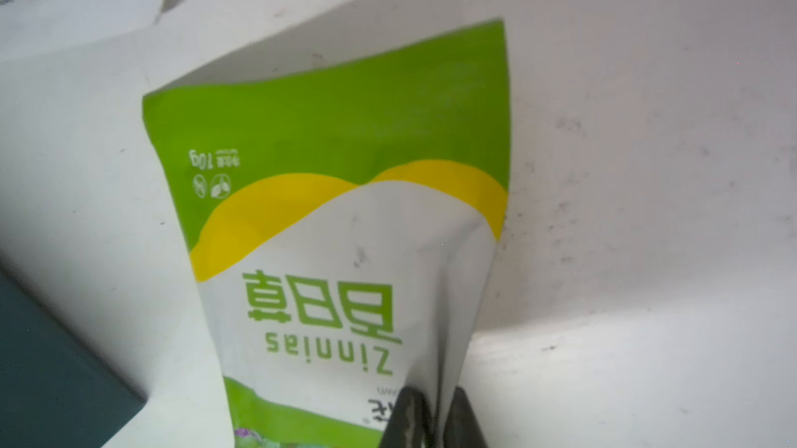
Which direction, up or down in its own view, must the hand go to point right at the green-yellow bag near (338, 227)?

In this camera frame, the fingers aim at the green-yellow bag near (338, 227) once they move up.

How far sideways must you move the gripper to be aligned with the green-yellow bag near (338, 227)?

The TCP must translate sideways to align with the green-yellow bag near (338, 227), by 2.6 cm left.

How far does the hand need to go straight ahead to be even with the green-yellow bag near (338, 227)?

Along the tool axis, the green-yellow bag near (338, 227) sits beyond the tool tip by 2.3 cm.

